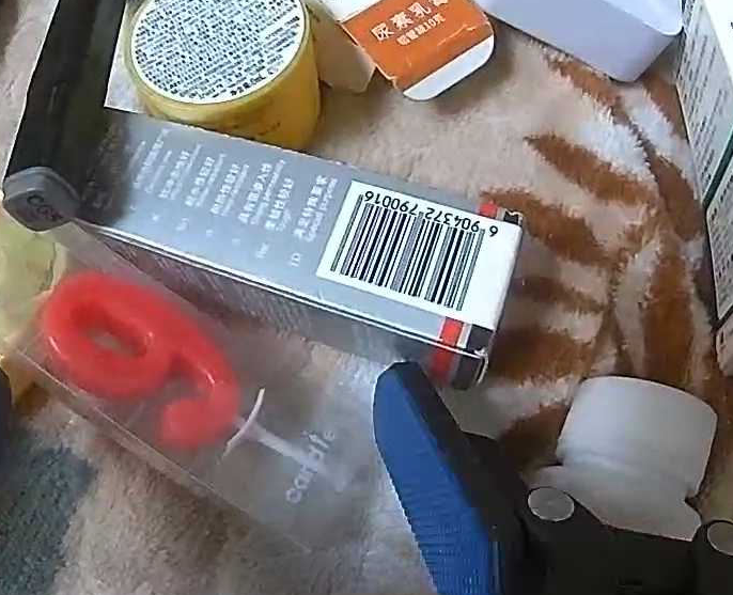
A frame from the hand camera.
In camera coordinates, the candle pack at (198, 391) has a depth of twelve centimetres.
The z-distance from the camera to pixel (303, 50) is thirteen centimetres.
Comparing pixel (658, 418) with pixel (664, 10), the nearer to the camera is pixel (658, 418).
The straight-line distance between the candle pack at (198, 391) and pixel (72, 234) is four centimetres.
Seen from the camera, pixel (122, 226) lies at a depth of twelve centimetres.
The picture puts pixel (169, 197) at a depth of twelve centimetres.
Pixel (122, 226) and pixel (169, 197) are one centimetre apart.
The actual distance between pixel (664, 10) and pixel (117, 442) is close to fifteen centimetres.
